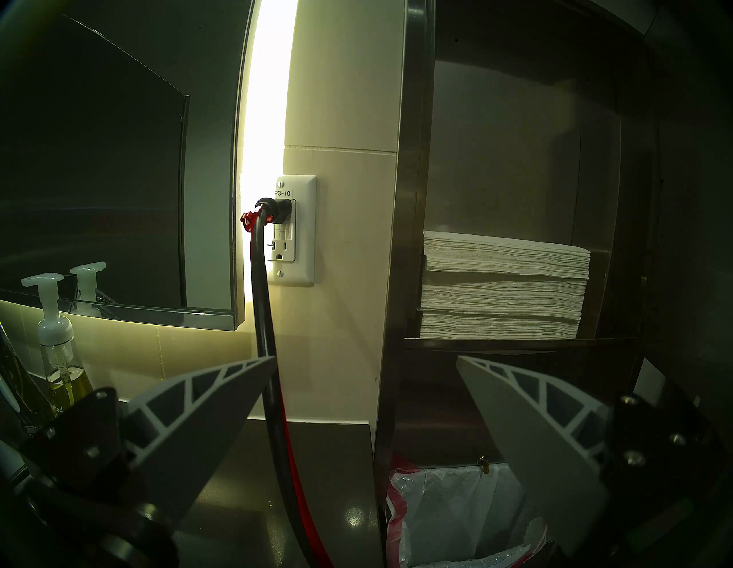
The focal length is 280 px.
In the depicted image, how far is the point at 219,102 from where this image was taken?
225 mm

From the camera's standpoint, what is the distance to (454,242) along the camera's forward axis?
1.031 feet

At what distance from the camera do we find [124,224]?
24.7cm

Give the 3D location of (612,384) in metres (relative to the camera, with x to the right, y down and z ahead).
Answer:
(0.391, 0.158, 0.375)

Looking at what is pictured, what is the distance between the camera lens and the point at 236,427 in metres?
0.084

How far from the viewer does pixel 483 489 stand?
47.6 cm

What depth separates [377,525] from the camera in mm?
229

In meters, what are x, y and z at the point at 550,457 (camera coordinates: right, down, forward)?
(0.046, 0.043, 0.061)

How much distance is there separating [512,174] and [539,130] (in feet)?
0.214

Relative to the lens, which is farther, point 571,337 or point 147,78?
point 571,337

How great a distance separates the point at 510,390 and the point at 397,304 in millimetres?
246

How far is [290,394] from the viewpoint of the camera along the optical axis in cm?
34.7

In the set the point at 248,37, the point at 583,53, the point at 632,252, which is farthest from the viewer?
the point at 632,252

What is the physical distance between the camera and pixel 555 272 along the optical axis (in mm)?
331

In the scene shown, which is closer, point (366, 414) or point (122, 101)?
point (122, 101)

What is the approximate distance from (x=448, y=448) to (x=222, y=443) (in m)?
0.453

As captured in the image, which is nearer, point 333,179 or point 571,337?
point 333,179

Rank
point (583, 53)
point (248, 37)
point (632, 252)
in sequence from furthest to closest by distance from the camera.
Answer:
1. point (632, 252)
2. point (583, 53)
3. point (248, 37)

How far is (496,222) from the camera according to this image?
31.1cm

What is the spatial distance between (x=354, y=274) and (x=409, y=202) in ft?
0.331

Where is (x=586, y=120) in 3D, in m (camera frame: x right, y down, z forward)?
(0.277, -0.207, 0.291)

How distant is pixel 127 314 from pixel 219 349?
0.367 ft

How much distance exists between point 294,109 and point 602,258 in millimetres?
422
